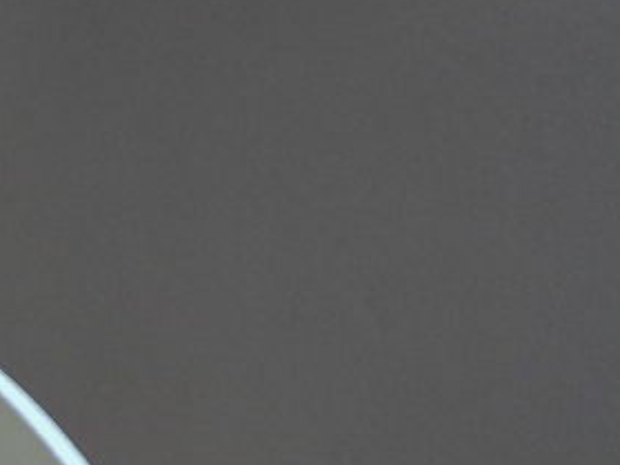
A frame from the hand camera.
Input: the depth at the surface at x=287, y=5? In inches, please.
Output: 11.0
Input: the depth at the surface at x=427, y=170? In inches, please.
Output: 10.6
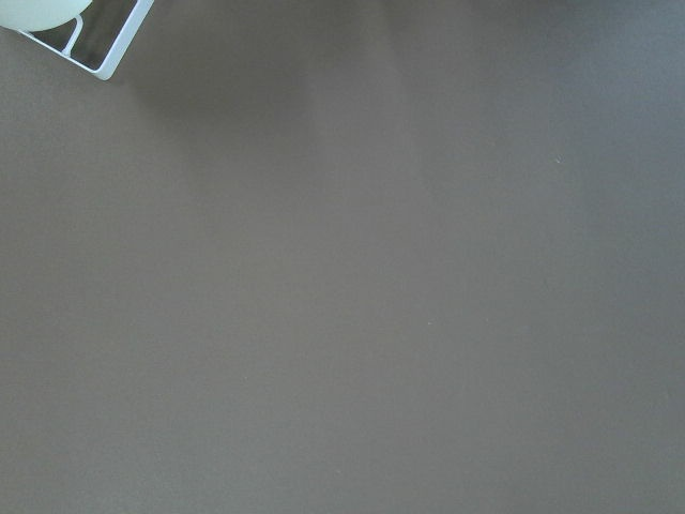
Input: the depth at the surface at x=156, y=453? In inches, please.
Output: 13.0
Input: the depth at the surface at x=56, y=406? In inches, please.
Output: 12.9
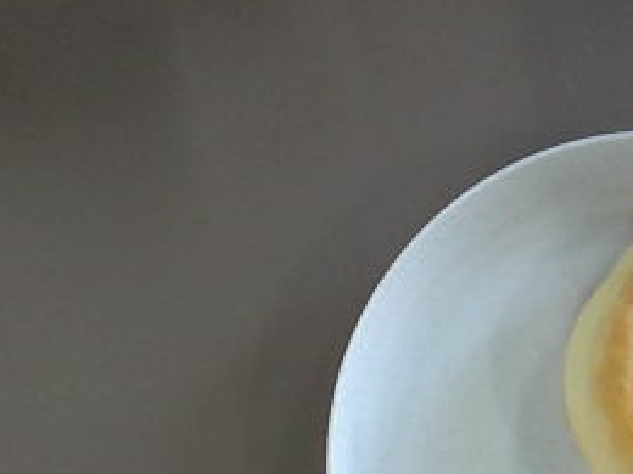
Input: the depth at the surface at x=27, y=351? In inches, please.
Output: 14.2
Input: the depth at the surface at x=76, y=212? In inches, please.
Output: 14.6
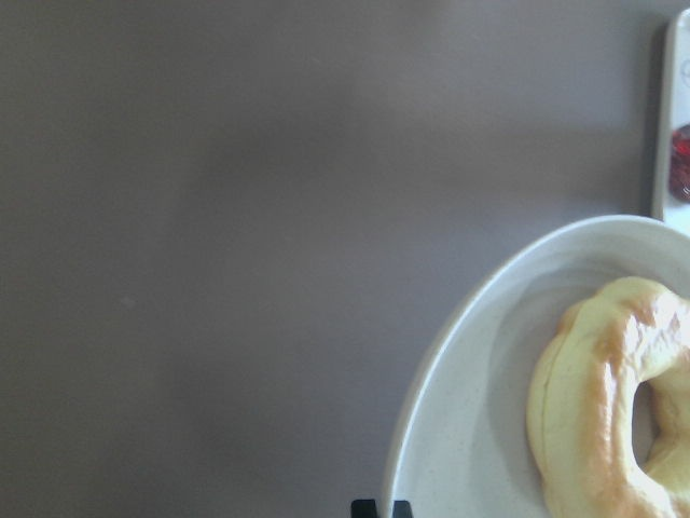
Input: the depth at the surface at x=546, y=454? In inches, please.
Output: 7.5
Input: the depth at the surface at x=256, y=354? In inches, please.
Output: 9.6
